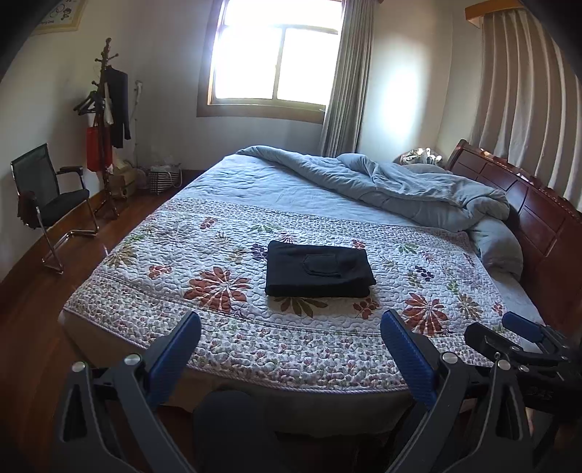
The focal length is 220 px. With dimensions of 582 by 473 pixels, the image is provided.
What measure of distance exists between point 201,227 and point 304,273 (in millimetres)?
463

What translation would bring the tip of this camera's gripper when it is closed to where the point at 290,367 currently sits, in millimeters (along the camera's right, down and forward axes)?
(-1, 217, 294)

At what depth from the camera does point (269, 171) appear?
4.988ft

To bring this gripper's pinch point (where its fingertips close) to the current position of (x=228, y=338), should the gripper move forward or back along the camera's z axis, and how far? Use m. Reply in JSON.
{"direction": "forward", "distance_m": 0.326}

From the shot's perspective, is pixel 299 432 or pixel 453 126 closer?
pixel 299 432

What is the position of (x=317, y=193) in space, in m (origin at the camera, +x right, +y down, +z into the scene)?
(0.156, -0.327, 1.315)

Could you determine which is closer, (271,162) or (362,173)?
(362,173)

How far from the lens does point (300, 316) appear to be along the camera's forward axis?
54.7 cm

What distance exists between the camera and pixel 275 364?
42.3 centimetres

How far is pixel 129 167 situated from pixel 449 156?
3529 mm

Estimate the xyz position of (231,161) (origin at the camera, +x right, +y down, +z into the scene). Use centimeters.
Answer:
(-45.7, -65.8, 157.4)

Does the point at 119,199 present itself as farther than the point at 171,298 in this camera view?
Yes

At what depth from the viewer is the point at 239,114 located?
6.705 ft

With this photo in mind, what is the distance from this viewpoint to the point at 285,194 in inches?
49.51

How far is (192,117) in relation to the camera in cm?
203.5

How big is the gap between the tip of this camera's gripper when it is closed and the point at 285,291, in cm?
46.2

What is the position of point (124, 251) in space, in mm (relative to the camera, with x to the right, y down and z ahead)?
(-576, 14, 618)

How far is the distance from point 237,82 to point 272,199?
5.894ft

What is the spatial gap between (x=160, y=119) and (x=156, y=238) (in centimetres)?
223.1

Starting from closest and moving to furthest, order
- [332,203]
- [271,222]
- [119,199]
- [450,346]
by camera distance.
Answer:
1. [450,346]
2. [271,222]
3. [332,203]
4. [119,199]

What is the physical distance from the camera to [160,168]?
81.94 inches

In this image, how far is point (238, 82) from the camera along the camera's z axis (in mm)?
1912

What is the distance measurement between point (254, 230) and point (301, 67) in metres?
2.087

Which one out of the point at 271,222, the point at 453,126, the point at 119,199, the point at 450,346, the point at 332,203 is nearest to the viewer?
the point at 450,346

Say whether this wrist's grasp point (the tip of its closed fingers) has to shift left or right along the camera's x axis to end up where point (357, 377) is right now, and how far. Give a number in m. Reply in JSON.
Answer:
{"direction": "right", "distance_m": 0.146}

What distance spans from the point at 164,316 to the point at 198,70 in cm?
253.0

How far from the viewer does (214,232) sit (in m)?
0.801
